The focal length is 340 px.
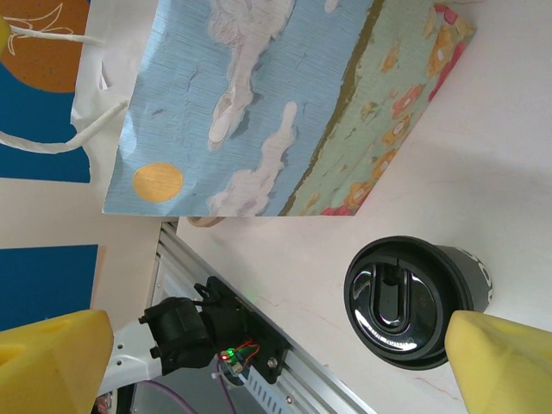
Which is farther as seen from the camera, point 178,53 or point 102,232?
point 102,232

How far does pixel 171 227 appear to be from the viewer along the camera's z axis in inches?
28.26

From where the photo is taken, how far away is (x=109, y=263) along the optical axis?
0.685m

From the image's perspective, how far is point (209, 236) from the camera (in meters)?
0.604

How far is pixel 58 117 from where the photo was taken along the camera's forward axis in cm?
53.9

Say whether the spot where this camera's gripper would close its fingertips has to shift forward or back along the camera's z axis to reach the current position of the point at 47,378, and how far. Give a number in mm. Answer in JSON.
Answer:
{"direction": "back", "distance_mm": 23}

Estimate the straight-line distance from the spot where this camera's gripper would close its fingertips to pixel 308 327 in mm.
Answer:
361

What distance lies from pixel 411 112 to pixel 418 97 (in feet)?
0.051

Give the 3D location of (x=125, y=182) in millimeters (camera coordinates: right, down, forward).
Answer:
(-88, -15, 200)

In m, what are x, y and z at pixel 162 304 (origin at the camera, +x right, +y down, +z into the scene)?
(-0.148, 0.130, 0.448)

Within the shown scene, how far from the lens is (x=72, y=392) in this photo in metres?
0.078

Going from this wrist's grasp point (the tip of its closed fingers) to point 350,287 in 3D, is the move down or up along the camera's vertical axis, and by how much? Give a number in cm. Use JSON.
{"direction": "down", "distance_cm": 2.5}

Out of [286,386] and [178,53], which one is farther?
[286,386]

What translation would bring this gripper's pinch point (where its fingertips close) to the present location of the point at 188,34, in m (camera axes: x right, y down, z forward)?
(-0.043, -0.118, 0.070)

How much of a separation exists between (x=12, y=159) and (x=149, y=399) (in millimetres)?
585

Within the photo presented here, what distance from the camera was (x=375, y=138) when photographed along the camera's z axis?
300 millimetres

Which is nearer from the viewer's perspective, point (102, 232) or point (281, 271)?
point (281, 271)

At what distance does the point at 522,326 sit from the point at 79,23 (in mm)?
647

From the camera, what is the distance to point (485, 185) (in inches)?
11.43

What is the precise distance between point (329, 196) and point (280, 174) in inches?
3.25

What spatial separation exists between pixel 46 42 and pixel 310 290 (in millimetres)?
526

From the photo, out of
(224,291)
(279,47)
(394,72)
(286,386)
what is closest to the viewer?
(279,47)

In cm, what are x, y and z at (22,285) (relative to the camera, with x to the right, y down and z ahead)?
(-44.6, 14.0, 59.5)

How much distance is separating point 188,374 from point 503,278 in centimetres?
57.3

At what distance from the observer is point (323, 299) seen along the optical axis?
41.6cm

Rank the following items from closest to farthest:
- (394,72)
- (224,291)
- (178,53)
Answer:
(178,53)
(394,72)
(224,291)

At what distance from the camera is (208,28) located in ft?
0.548
